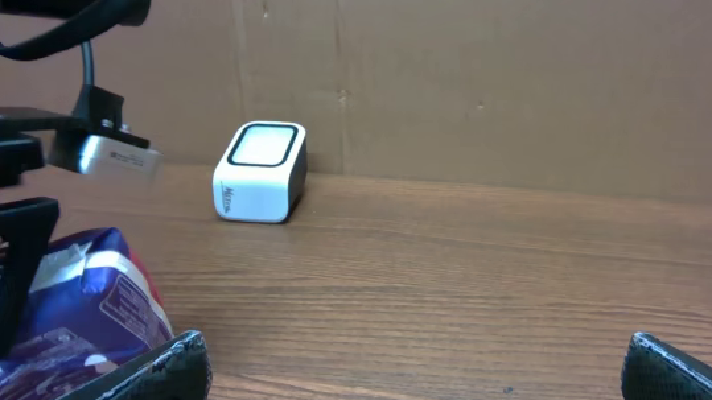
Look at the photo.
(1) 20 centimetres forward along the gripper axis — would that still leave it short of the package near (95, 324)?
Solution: No.
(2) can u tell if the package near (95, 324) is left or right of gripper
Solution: Left.
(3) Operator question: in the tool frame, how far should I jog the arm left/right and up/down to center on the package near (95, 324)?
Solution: Left by 16.1 centimetres / down by 7.6 centimetres.
